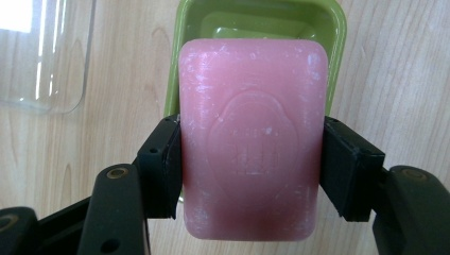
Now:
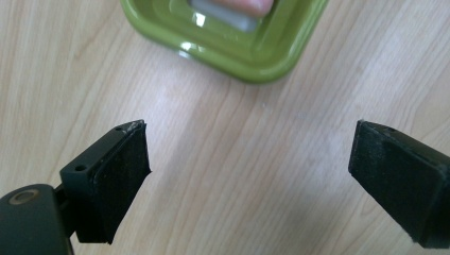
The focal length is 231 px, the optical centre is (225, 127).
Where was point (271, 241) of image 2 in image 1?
out of view
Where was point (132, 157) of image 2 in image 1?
on the gripper
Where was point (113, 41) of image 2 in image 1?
hidden
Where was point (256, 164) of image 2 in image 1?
out of view
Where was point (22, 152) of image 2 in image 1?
out of view
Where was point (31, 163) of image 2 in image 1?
out of view
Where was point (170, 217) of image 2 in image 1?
out of view
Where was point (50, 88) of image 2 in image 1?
hidden
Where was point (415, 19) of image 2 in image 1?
[407, 117]
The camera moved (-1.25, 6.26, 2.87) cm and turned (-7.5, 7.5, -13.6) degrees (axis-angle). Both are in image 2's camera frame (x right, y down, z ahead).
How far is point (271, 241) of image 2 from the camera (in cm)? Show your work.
In image 1: out of view, so can't triangulate
Depth ≈ 17.4 cm
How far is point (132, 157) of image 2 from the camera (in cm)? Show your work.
In image 1: it moves with the camera, so can't triangulate
Depth ≈ 8.5 cm
